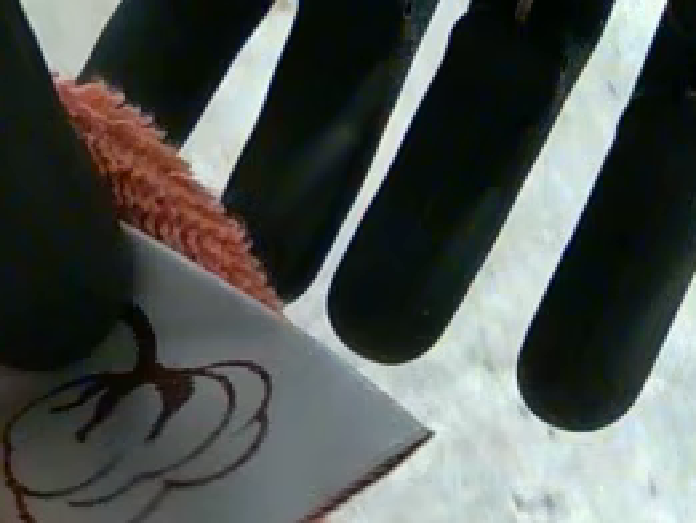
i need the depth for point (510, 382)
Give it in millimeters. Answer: 668 millimeters, roughly.
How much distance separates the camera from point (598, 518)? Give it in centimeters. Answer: About 62.8 centimeters.
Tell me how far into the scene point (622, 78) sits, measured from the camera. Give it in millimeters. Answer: Roughly 751 millimeters.
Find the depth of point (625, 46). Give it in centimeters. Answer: Its depth is about 76.4 centimeters.
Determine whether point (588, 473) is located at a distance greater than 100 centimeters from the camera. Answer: no
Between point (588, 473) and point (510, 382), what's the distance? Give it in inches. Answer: Approximately 2.9 inches.
